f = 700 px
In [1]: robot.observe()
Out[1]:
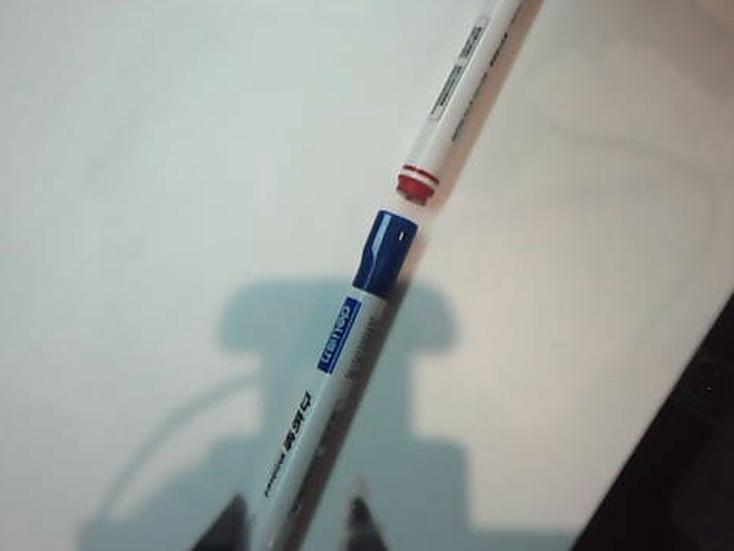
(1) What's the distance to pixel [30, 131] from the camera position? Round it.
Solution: 29 cm.
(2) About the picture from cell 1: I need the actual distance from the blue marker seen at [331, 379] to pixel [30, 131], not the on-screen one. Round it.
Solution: 16 cm.
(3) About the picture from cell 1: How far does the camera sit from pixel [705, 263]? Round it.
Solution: 25 cm.
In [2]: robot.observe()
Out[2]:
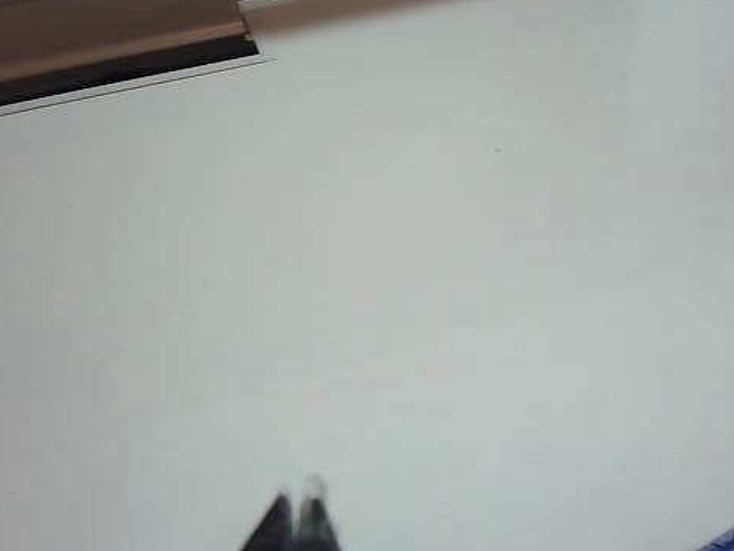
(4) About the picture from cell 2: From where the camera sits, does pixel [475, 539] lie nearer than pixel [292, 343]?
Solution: Yep.
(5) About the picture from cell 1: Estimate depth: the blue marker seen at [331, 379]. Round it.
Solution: 25 cm.
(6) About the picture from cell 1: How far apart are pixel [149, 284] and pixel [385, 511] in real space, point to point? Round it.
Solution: 12 cm.
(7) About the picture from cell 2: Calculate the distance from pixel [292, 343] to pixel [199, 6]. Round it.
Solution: 41 cm.
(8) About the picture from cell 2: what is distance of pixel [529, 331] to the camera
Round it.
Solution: 28 cm.
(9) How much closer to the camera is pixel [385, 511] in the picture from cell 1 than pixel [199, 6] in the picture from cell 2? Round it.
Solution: 33 cm.
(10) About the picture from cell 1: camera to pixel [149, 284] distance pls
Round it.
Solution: 28 cm.
